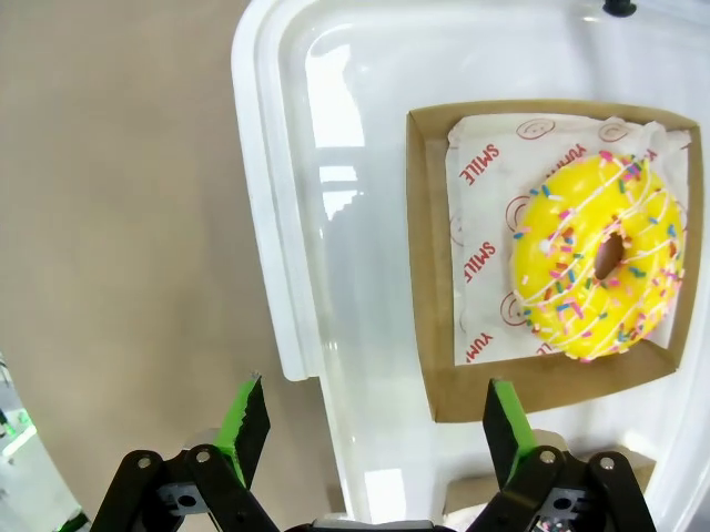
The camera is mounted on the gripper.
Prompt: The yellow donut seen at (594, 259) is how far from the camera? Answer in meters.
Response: 0.147m

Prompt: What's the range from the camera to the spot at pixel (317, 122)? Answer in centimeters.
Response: 16.5cm

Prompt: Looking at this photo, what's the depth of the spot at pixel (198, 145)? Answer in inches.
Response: 6.8in

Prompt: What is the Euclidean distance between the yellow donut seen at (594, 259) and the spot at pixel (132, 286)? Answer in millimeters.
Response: 224mm

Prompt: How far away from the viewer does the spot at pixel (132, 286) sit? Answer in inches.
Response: 7.6in

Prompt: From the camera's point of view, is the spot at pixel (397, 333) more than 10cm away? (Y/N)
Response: Y

